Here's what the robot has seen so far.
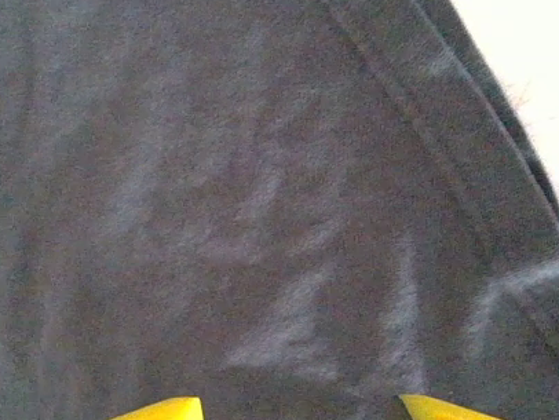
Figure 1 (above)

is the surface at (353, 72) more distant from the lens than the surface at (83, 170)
No.

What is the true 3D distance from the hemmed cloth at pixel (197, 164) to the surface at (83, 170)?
5.1 cm.

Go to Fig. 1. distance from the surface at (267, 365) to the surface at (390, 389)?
4.5 cm.

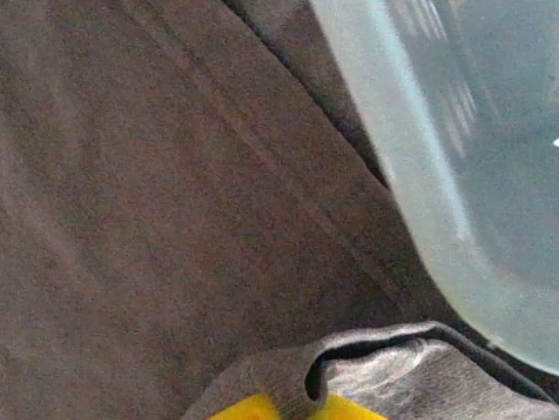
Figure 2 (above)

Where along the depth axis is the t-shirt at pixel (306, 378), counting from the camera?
8.7 cm.

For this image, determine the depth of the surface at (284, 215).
15.0 cm.

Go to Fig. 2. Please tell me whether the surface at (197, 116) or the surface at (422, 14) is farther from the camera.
The surface at (197, 116).

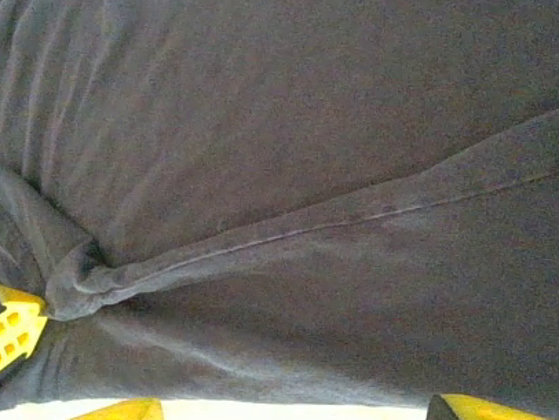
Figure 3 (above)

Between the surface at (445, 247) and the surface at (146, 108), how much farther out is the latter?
12.4 cm.

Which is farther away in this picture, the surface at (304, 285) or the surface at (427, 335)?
The surface at (304, 285).

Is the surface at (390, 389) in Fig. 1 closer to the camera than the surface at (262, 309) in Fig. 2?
No.

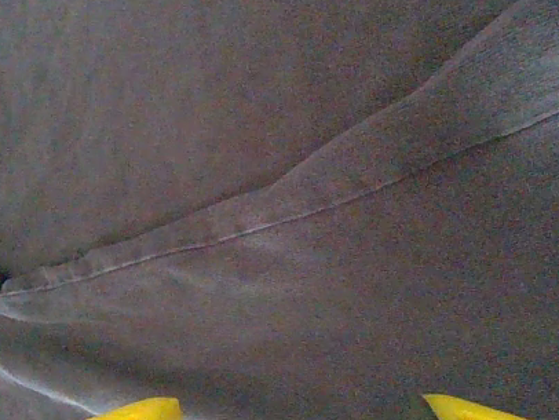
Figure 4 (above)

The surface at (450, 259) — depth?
16.9 cm.

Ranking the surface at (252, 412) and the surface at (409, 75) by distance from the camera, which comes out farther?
The surface at (252, 412).

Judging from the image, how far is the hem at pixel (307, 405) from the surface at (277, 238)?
6.6 cm.

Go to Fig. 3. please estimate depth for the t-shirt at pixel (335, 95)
25.9 cm.

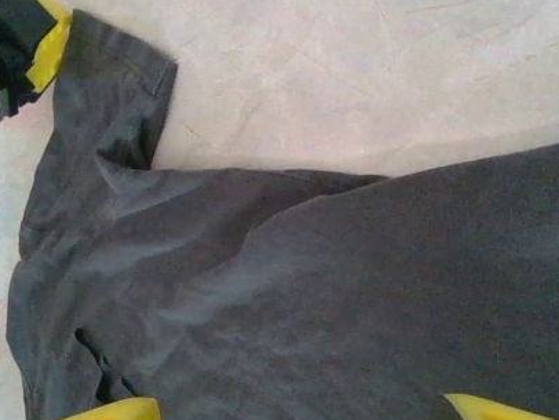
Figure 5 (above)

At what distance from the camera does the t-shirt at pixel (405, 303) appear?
24.4 cm.

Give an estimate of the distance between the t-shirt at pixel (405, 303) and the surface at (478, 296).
3.5 cm.

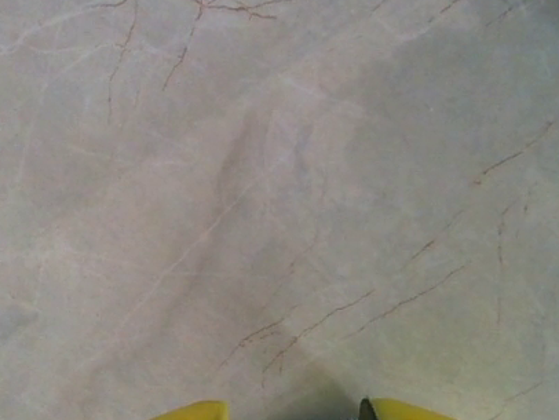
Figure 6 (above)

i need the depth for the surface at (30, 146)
11.4 cm.

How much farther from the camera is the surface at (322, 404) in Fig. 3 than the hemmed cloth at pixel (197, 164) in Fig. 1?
6.7 cm.

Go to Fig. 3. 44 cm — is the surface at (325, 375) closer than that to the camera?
Yes.

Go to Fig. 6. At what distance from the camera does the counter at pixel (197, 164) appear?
10.5 cm.

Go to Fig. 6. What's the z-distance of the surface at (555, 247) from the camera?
9.1 cm.

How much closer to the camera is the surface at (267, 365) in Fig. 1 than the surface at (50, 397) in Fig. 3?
22.6 cm.

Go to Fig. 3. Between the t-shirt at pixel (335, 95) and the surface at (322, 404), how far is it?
15.0 cm.

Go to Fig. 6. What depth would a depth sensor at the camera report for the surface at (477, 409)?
10.0 cm.

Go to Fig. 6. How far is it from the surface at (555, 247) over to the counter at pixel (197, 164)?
6.6 cm.

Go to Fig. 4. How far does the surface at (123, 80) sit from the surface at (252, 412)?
15.0 cm.

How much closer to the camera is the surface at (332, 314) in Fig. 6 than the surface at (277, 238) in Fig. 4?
9.9 cm.

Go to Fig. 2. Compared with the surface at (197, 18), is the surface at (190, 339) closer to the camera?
No.

